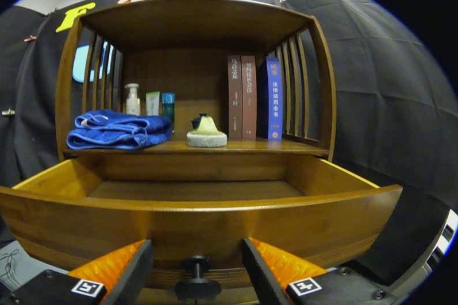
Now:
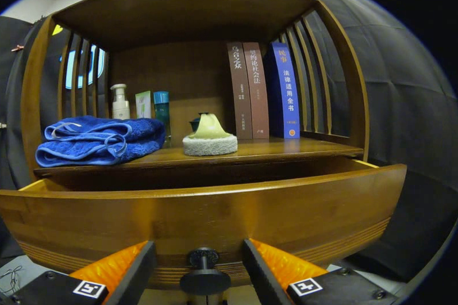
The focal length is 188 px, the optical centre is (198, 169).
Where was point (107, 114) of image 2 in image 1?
[119, 107]
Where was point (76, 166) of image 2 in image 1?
[104, 149]
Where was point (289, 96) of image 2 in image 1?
[275, 104]
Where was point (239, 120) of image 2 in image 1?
[232, 121]
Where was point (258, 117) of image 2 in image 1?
[248, 120]
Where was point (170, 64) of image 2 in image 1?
[177, 68]
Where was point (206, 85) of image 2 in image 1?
[207, 89]
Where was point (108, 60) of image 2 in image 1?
[122, 59]
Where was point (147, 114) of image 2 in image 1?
[155, 111]
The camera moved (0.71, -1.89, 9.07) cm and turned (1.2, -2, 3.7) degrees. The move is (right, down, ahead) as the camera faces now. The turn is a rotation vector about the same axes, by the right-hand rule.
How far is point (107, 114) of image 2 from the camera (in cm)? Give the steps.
Same point in image 1: (119, 107)
Lens distortion: too large to triangulate
Estimated depth ≈ 48.4 cm
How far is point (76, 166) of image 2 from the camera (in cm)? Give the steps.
Same point in image 1: (104, 149)
Lens distortion: too large to triangulate
Estimated depth ≈ 21.6 cm
